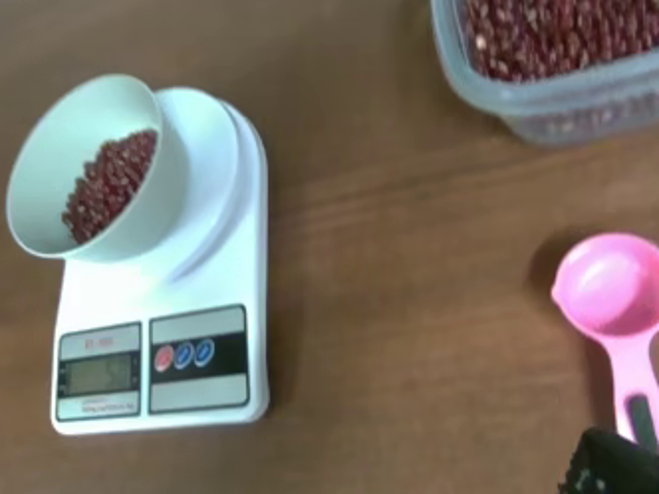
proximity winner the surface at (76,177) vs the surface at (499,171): The surface at (499,171).
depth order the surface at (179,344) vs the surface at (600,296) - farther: The surface at (179,344).
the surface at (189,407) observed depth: 358 mm.
